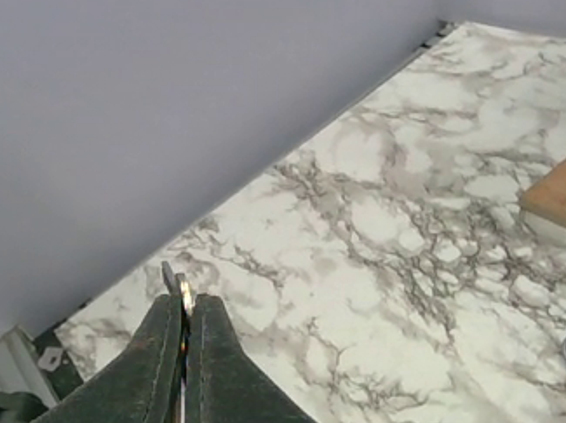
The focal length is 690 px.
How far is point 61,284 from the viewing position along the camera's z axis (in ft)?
2.746

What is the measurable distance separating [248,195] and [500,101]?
322mm

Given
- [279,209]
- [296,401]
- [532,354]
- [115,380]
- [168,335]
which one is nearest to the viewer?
[115,380]

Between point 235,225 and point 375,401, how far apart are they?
31.3 cm

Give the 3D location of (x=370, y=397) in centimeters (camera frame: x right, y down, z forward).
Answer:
(7.3, 16.0, 59.1)

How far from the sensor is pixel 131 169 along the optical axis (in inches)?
32.94

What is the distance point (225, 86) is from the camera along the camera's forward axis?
873mm

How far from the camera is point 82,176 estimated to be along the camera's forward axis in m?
0.802

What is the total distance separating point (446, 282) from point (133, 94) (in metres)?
0.416

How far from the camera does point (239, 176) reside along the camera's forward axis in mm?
938

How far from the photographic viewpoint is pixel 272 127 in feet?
3.086

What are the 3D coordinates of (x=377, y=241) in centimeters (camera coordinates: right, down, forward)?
(9.7, 3.1, 73.0)

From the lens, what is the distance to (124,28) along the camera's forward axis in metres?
0.767

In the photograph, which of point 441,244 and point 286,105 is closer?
point 441,244

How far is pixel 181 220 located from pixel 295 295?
25.7 cm

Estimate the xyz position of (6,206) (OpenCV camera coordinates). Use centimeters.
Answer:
(-31.8, -0.6, 75.9)

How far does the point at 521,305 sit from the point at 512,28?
0.478m

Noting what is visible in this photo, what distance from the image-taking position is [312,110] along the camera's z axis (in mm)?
971

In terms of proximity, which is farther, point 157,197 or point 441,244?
point 157,197

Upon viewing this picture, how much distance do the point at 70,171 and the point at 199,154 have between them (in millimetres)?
173

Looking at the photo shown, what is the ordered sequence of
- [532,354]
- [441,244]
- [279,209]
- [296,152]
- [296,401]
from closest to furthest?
[532,354], [296,401], [441,244], [279,209], [296,152]

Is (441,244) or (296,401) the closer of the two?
(296,401)

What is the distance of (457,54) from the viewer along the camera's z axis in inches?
37.10
